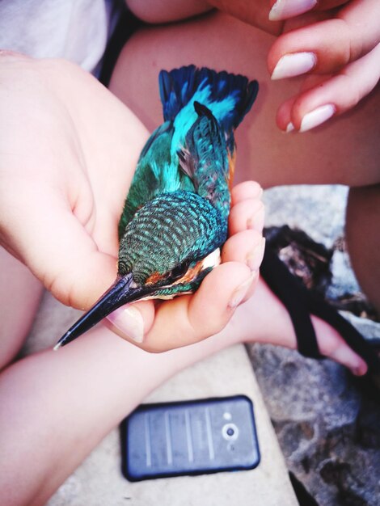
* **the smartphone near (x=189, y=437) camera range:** 0.598 m
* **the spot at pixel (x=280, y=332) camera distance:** 0.688 m
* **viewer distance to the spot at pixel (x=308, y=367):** 0.731 m
